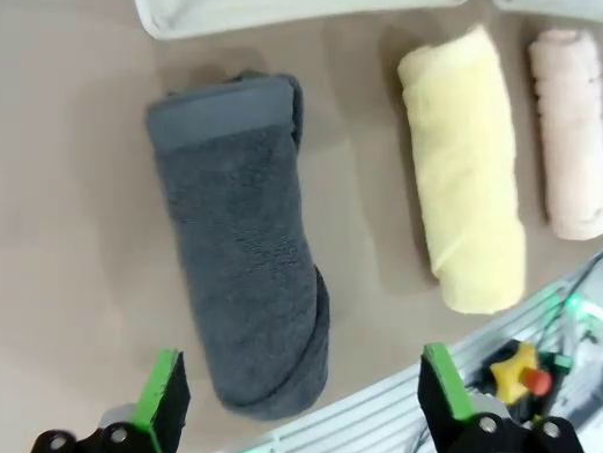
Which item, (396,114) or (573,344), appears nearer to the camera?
(396,114)

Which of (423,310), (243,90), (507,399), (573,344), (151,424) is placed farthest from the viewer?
(573,344)

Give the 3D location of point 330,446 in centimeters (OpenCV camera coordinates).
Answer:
(4.2, 30.9, 53.3)

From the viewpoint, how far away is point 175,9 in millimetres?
217

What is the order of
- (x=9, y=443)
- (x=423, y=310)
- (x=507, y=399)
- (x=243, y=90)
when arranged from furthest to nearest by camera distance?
(x=507, y=399) → (x=423, y=310) → (x=9, y=443) → (x=243, y=90)

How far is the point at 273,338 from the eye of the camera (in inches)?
9.16

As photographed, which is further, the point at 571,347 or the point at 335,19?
the point at 571,347

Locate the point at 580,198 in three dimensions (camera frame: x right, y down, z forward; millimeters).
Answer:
(275, -30, 349)

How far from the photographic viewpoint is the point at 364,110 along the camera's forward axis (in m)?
0.312

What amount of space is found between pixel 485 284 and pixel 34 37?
37.2 cm

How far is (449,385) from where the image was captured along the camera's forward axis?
111 mm

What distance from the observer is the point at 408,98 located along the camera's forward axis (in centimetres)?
29.8

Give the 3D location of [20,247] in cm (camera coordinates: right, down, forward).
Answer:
(-18.8, 1.3, 23.6)

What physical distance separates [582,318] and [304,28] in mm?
753

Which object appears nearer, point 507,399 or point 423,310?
point 423,310

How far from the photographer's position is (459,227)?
0.981 ft

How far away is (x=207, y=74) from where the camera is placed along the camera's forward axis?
0.876ft

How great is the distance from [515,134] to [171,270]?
34.2cm

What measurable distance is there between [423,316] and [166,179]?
10.24 inches

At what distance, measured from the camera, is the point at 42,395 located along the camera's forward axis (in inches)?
9.99

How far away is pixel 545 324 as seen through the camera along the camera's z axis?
67.8 cm

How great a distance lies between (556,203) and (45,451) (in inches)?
17.58

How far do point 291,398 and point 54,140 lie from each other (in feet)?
0.737
